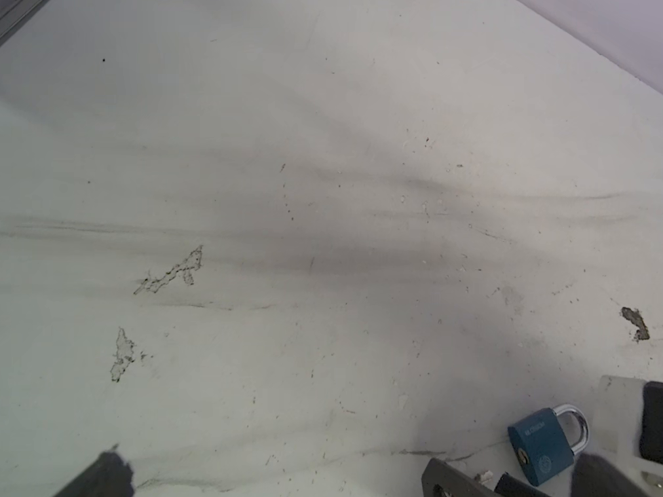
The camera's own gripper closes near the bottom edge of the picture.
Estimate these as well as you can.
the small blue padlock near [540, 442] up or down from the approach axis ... down
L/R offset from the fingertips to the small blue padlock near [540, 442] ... right: 12.8 cm
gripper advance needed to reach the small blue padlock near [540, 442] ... 14.7 cm
